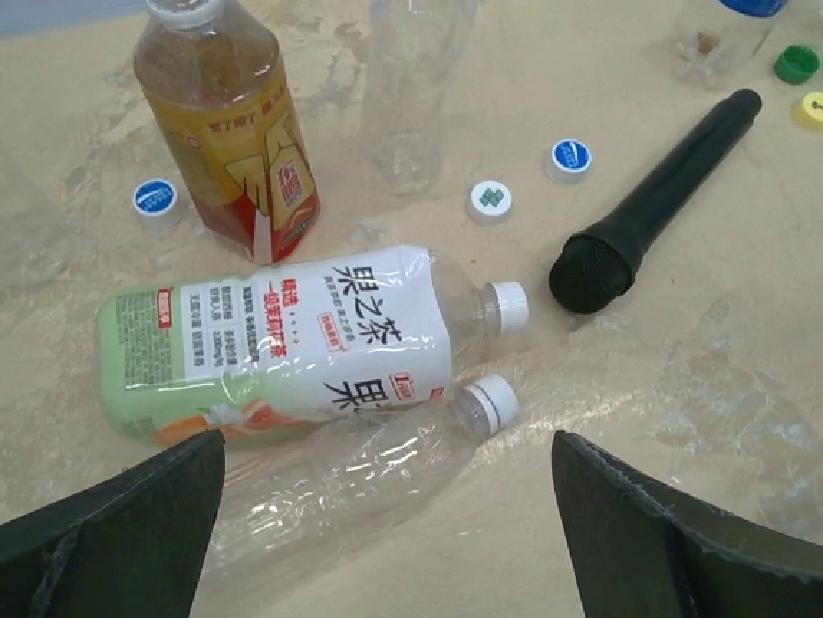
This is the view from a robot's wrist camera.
Query: In the camera's view, which way would the white cap @ x=491, y=391 need to slide to line up with the labelled bottle @ x=208, y=65: right or left?
Result: left
Query: Which side edge of the frame is the labelled bottle @ x=208, y=65 closest to: right or left?
Result: left
Query: Reading the photo row by row from the bottom, which of the labelled bottle @ x=208, y=65 or the white cap @ x=491, y=391 would you reach first?
Result: the white cap
